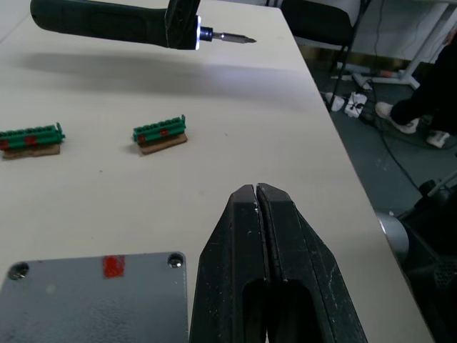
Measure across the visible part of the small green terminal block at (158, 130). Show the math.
True span ≈ 4.6 cm
Edges: (133, 137), (185, 123)
Apparent span = √((185 − 133)² + (137 − 123)²) = 54 px
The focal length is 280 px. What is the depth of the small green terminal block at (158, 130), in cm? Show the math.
Depth = focal length × true span / apparent span = 280 × 4.6 / 54 = 23.9 cm
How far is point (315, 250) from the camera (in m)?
0.066
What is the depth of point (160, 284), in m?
0.118
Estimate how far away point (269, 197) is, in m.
0.078
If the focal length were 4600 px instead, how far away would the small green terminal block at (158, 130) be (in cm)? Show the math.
Depth = focal length × true span / apparent span = 4600 × 4.6 / 54 = 391.9 cm
